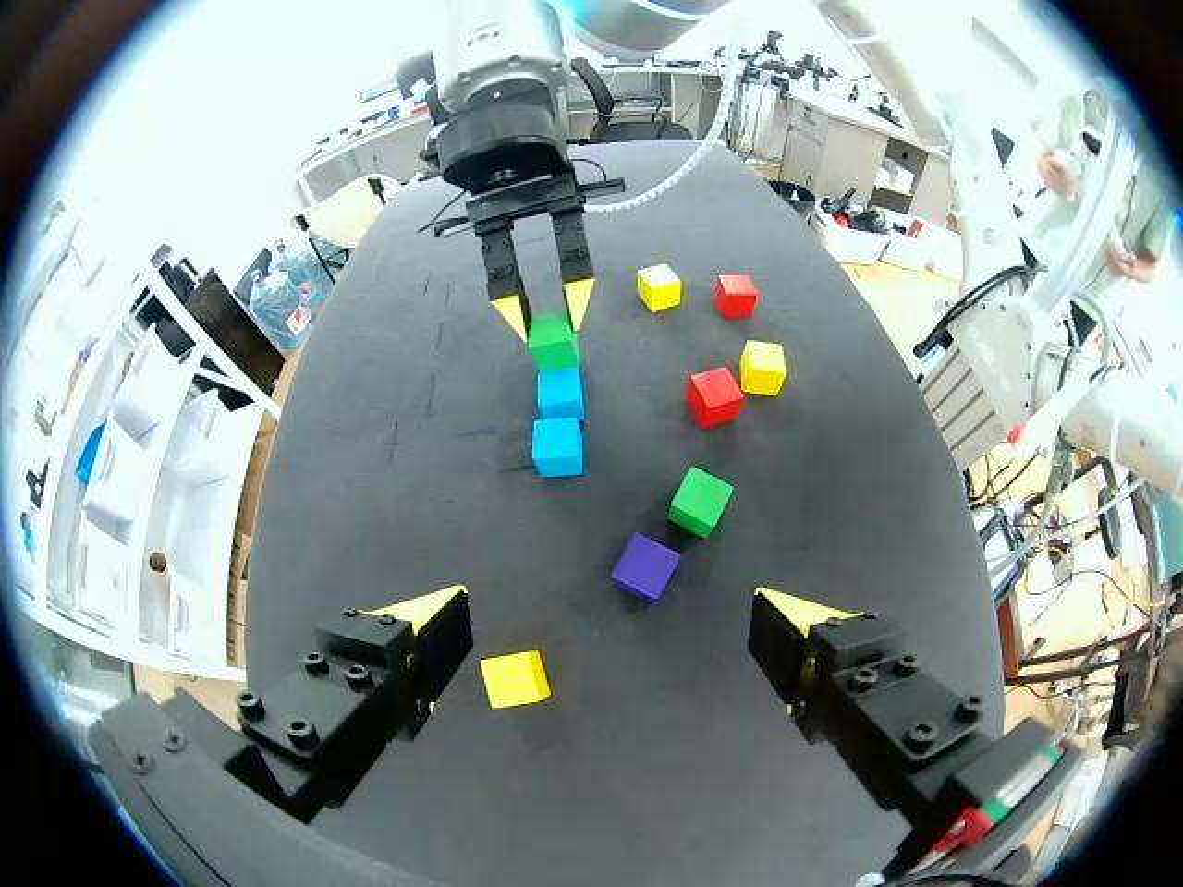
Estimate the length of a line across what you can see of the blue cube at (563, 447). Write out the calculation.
Physical size ≈ 3.2 cm
Endpoints: (533, 447), (581, 447)
Size in pixels = 581 − 533 = 48 px
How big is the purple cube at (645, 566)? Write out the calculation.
Physical size ≈ 3.1 cm
Endpoints: (633, 592), (657, 544)
Size in pixels = √((657 − 633)² + (592 − 544)²) = 54 px
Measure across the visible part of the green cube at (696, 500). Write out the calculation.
Physical size ≈ 3.1 cm
Endpoints: (677, 491), (721, 513)
Size in pixels = √((721 − 677)² + (513 − 491)²) = 49 px
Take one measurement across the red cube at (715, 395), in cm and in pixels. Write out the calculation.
Physical size ≈ 3.8 cm
Endpoints: (708, 372), (723, 421)
Size in pixels = √((723 − 708)² + (421 − 372)²) = 51 px
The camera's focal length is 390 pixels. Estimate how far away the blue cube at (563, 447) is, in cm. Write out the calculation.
Depth = focal length × physical size ÷ size in pixels = 390 × 3.2 ÷ 48 = 26.0 cm
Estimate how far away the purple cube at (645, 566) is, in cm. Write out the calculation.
Depth = focal length × physical size ÷ size in pixels = 390 × 3.1 ÷ 54 = 22.4 cm
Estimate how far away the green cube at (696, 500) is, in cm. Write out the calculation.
Depth = focal length × physical size ÷ size in pixels = 390 × 3.1 ÷ 49 = 24.7 cm
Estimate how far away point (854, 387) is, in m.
0.298
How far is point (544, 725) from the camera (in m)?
0.197
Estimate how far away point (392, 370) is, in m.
0.338
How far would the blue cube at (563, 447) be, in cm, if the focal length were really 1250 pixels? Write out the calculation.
Depth = focal length × physical size ÷ size in pixels = 1250 × 3.2 ÷ 48 = 83.3 cm
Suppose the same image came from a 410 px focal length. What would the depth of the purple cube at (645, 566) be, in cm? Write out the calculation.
Depth = focal length × physical size ÷ size in pixels = 410 × 3.1 ÷ 54 = 23.5 cm
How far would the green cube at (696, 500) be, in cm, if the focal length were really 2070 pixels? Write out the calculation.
Depth = focal length × physical size ÷ size in pixels = 2070 × 3.1 ÷ 49 = 131.0 cm
